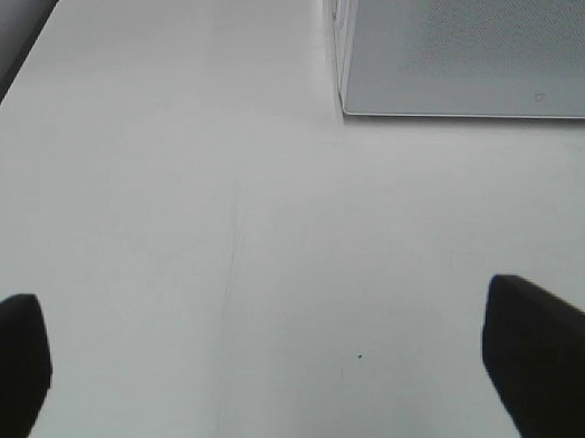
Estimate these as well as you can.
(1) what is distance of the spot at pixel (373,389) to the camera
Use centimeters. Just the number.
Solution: 37.9
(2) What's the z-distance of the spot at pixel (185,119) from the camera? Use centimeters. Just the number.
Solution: 54.8
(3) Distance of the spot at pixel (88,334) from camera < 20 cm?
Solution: no
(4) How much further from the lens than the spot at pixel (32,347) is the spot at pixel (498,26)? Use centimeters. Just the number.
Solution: 34.7
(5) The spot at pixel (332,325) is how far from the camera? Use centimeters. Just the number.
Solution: 40.7
